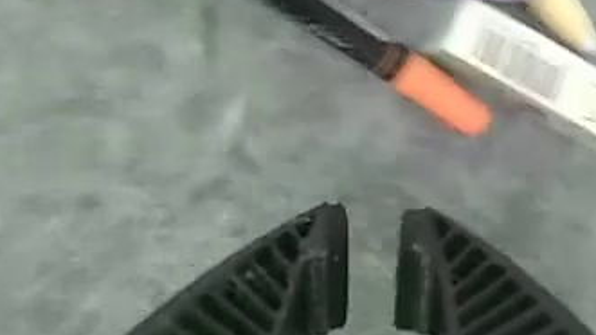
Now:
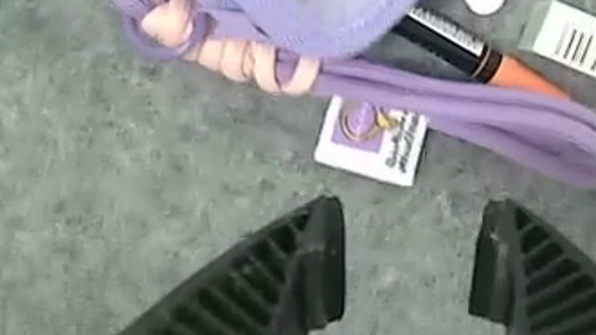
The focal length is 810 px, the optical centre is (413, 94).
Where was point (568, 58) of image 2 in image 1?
[480, 60]
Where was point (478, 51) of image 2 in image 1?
[382, 39]
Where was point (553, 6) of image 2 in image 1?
[465, 1]
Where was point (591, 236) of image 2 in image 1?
hidden
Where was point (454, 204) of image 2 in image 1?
hidden
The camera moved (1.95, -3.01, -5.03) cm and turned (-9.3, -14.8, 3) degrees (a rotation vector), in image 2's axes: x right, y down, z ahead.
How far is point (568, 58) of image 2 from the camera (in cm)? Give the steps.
In image 1: (480, 60)
Lens distortion: small
With the camera's turn undone = (480, 60) rotated by (9.3, 14.8, -3) degrees = (699, -90)
Shift in y = -90 − 58 = -148 px
Pixels from centre = -90 − 94 = -184 px
Depth = (focal length × move down − pixels from centre × move ahead) ÷ shift = (810 × (-3.01) − (-184) × (-5.03)) ÷ (-148) = (-2438.1 − 925.52) ÷ (-148) = -3363.62 ÷ (-148) = 22.7 cm
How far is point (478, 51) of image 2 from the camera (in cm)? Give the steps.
In image 1: (382, 39)
Lens distortion: small
With the camera's turn undone = (382, 39) rotated by (9.3, 14.8, -3) degrees = (590, -103)
Shift in y = -103 − 51 = -154 px
Pixels from centre = -103 − 94 = -197 px
Depth = (focal length × move down − pixels from centre × move ahead) ÷ shift = (810 × (-3.01) − (-197) × (-5.03)) ÷ (-154) = (-2438.1 − 990.91) ÷ (-154) = -3429.01 ÷ (-154) = 22.3 cm
